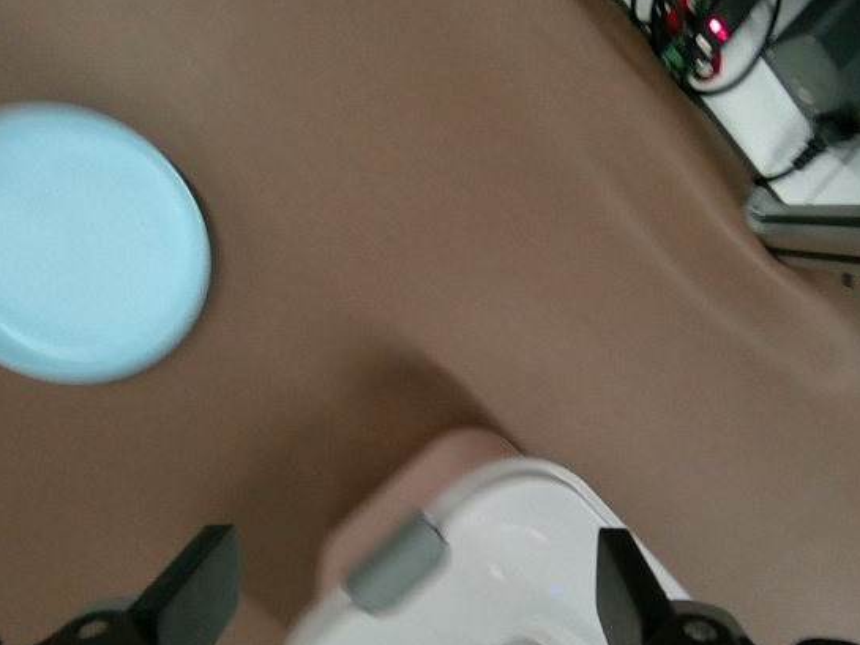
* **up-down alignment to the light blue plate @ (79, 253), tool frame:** up by 9.3 cm
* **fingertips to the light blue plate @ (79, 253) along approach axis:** 27.8 cm
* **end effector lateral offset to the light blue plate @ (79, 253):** left by 25.8 cm
